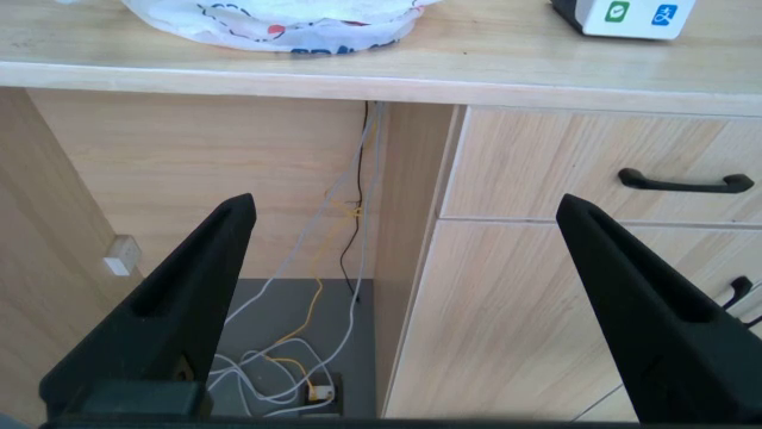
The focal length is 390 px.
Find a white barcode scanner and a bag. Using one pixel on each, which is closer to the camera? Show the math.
White barcode scanner: at (614, 18), depth ≈ 34.0 cm
Bag: at (287, 25), depth ≈ 29.0 cm
Depths: 29.0 < 34.0
Answer: bag
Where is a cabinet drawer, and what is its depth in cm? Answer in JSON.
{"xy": [536, 155], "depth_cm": 34.5}
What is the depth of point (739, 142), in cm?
33.4
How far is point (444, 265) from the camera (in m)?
0.446
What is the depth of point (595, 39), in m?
0.356
